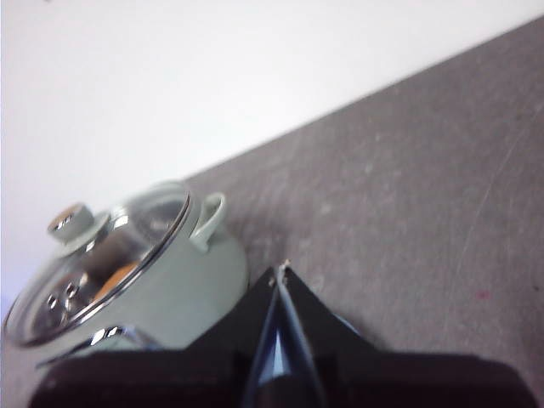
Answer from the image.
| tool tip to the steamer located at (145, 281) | 24.5 cm |
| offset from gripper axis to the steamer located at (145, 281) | 11.8 cm to the left, 11.8 cm down |
